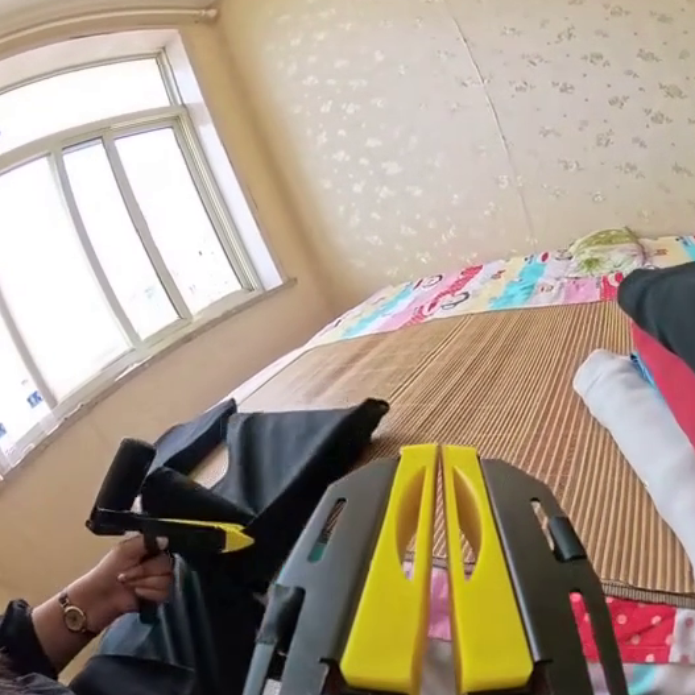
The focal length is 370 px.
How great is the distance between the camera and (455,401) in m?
0.636

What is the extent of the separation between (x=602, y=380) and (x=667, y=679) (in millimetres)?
352

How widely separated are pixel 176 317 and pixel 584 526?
2125mm

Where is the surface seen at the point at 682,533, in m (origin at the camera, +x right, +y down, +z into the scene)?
(0.275, 0.137, 0.193)

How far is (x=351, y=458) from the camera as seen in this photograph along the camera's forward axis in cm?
58.4

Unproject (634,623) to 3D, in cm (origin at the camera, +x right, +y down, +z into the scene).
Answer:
(22.2, 20.6, 17.2)

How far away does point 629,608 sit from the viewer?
7.23 inches

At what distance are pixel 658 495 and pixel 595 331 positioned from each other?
1.748ft

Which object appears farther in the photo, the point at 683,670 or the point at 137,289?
the point at 137,289

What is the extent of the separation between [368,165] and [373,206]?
0.744ft

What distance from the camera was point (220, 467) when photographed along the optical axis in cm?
84.1

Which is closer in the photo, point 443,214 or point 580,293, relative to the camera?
point 580,293

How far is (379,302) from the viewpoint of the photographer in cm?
188.0

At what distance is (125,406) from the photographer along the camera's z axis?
157.9 cm

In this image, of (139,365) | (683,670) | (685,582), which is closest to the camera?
(683,670)

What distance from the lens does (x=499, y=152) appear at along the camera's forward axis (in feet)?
5.027

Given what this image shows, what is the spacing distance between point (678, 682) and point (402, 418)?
1.864 feet

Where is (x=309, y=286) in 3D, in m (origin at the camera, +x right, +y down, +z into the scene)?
(-0.244, -0.383, 2.389)

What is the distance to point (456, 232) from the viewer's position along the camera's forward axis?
5.954 feet

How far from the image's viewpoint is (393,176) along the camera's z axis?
1894 millimetres

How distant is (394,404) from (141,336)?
64.49 inches

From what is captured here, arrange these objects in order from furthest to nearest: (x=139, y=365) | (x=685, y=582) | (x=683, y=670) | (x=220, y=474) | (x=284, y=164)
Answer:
(x=284, y=164), (x=139, y=365), (x=220, y=474), (x=685, y=582), (x=683, y=670)

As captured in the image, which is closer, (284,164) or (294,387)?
(294,387)
